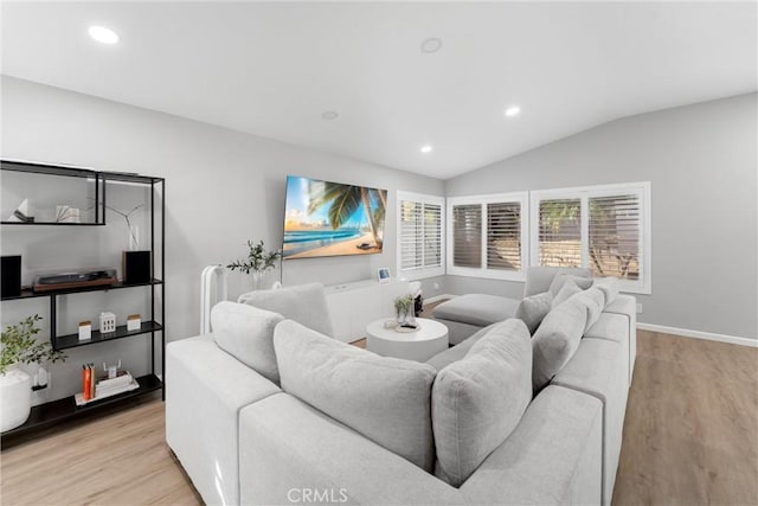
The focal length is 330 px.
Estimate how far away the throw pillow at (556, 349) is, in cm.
138.3
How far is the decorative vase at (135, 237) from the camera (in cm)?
273.2
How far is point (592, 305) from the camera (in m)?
2.058
